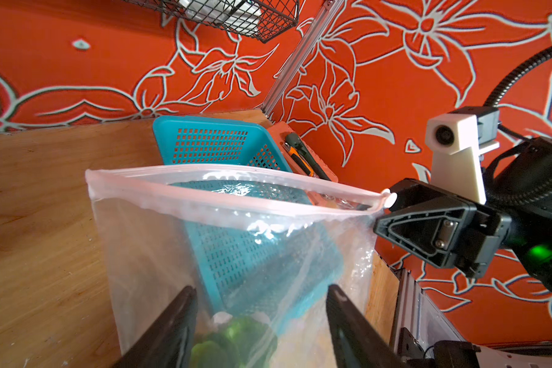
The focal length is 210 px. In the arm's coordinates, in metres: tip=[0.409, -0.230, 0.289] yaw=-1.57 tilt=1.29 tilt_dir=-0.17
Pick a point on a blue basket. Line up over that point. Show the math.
Blue basket: at (193, 139)
Going straight down, the gripper lands at: (158, 358)
Offset right in the picture ≈ -0.048 m, after correcting for the viewing angle (in raw pixels, the point is right of the landing spot)
Offset up in the picture ≈ 0.316 m
Picture right, in the arm's axes = (cos(yaw), sin(yaw)) = (cos(-1.57), sin(-1.57)) = (0.001, -1.000)
Picture up, in the arm's axes = (-sin(yaw), cos(yaw)) = (1.000, 0.001)
Move = offset right × picture right + offset up × picture up = -0.048 × (0.001, -1.000) + 0.316 × (1.000, 0.001) = (0.316, 0.048) m
Goal = tip + move = (0.409, -0.230) + (0.316, 0.048) = (0.725, -0.182) m
Distance to move = √(0.316² + 0.048²) = 0.320 m
Lined up before moving (within 0.02 m)? 0.320 ≥ 0.02, so no
